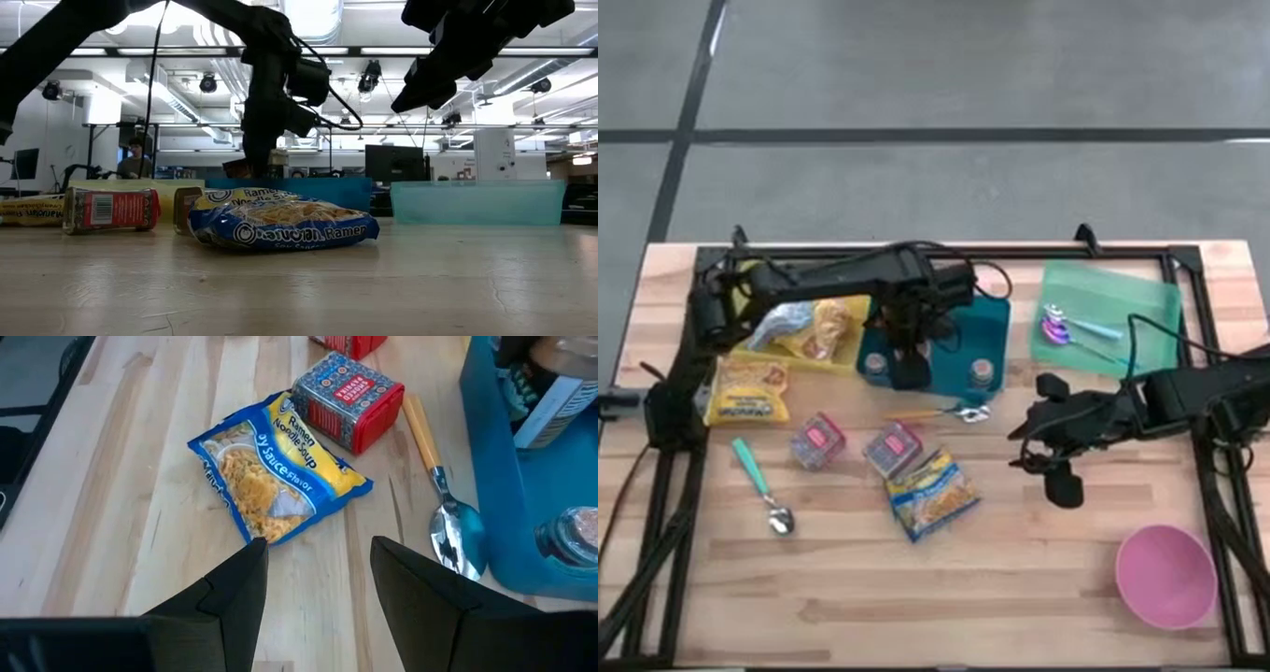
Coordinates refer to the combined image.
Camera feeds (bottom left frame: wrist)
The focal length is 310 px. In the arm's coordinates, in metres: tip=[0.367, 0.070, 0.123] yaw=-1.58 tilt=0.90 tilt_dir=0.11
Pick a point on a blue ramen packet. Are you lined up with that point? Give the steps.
Blue ramen packet: at (276, 476)
Spot straight below the gripper: (338, 618)
Offset right in the picture ≈ -0.042 m
Offset up in the picture ≈ 0.103 m
Picture right, in the arm's axes = (cos(yaw), sin(yaw)) = (cos(-1.58), sin(-1.58)) = (-0.009, -1.000)
Picture up, in the arm's axes = (-sin(yaw), cos(yaw)) = (1.000, -0.009)
Move = offset right × picture right + offset up × picture up = -0.042 × (-0.009, -1.000) + 0.103 × (1.000, -0.009) = (0.103, 0.041) m
Goal = tip + move = (0.367, 0.070) + (0.103, 0.041) = (0.470, 0.111) m
Length of the move = √(0.103² + 0.041²) = 0.111 m
Lined up (within 0.02 m)? 0.111 ≥ 0.02, so no
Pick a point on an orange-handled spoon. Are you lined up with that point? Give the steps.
Orange-handled spoon: at (449, 527)
Spot straight below the gripper: (338, 618)
Offset right in the picture ≈ 0.092 m
Offset up in the picture ≈ 0.066 m
Picture right, in the arm's axes = (cos(yaw), sin(yaw)) = (cos(-1.58), sin(-1.58)) = (-0.009, -1.000)
Picture up, in the arm's axes = (-sin(yaw), cos(yaw)) = (1.000, -0.009)
Move = offset right × picture right + offset up × picture up = 0.092 × (-0.009, -1.000) + 0.066 × (1.000, -0.009) = (0.065, -0.093) m
Goal = tip + move = (0.367, 0.070) + (0.065, -0.093) = (0.432, -0.023) m
Length of the move = √(0.065² + (-0.093)²) = 0.113 m
Lined up (within 0.02 m)? 0.113 ≥ 0.02, so no
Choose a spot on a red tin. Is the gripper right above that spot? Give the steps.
Red tin: at (348, 394)
Spot straight below the gripper: (338, 618)
Offset right in the picture ≈ 0.021 m
Offset up in the picture ≈ 0.179 m
Picture right, in the arm's axes = (cos(yaw), sin(yaw)) = (cos(-1.58), sin(-1.58)) = (-0.009, -1.000)
Picture up, in the arm's axes = (-sin(yaw), cos(yaw)) = (1.000, -0.009)
Move = offset right × picture right + offset up × picture up = 0.021 × (-0.009, -1.000) + 0.179 × (1.000, -0.009) = (0.179, -0.023) m
Goal = tip + move = (0.367, 0.070) + (0.179, -0.023) = (0.546, 0.047) m
Length of the move = √(0.179² + (-0.023)²) = 0.180 m
Lined up (within 0.02 m)? 0.180 ≥ 0.02, so no
